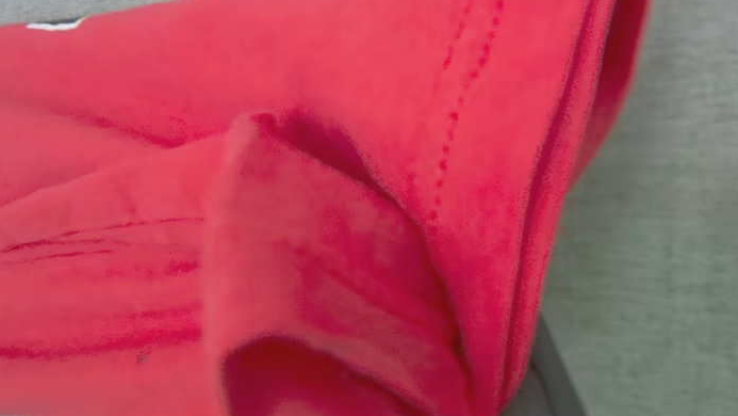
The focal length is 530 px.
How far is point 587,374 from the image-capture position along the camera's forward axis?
0.111 metres

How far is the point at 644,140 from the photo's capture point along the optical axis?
0.348ft

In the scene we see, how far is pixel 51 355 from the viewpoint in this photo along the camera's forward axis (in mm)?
187

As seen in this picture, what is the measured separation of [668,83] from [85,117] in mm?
163

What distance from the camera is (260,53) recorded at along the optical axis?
12.9 cm

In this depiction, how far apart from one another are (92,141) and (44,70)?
3.0cm

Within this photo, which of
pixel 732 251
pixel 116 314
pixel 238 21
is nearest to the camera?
pixel 732 251

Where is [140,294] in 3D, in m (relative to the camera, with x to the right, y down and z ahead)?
(-0.065, 0.025, 0.161)

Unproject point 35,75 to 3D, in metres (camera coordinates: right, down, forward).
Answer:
(-0.102, -0.041, 0.178)

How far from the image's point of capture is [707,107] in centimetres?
10.1

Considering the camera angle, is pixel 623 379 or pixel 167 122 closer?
pixel 623 379

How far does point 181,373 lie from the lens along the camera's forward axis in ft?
0.509

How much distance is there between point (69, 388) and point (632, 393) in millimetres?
168

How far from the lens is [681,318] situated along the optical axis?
102mm

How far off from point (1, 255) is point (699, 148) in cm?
21.1

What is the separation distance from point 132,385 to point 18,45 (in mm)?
113

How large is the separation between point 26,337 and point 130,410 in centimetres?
5.0

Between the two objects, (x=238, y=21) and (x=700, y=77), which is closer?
(x=700, y=77)

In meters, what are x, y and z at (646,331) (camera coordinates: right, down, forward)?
(0.060, 0.027, 0.105)

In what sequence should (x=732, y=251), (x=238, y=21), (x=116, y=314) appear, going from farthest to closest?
(x=116, y=314) > (x=238, y=21) > (x=732, y=251)

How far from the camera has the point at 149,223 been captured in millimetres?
153

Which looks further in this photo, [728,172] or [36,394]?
[36,394]

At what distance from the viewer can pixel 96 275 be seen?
0.169m
